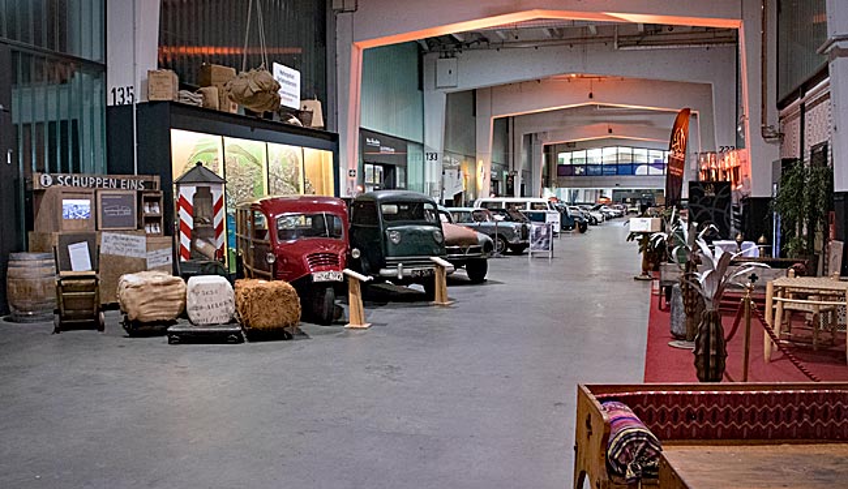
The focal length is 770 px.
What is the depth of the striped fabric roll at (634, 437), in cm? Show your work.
Edges: (625, 403), (625, 483)
True span ≈ 27.4 cm
Apparent span = 483 - 403 = 80 px
Depth = focal length × true span / apparent span = 770 × 27.4 / 80 = 263.7 cm
